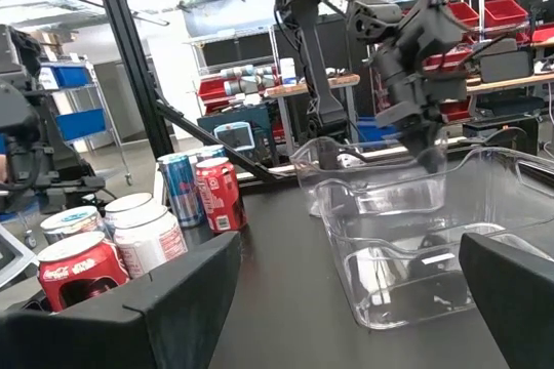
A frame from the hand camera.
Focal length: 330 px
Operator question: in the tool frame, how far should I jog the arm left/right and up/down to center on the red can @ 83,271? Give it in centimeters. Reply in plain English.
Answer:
In the gripper frame, pointing the fingers straight at the red can @ 83,271 calls for a shift of 22.4 centimeters to the left and 11.9 centimeters down.
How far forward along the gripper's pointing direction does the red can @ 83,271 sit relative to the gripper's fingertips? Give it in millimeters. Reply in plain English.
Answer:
Only counting the approach direction, the red can @ 83,271 is forward of the fingertip plane by 155 millimeters.
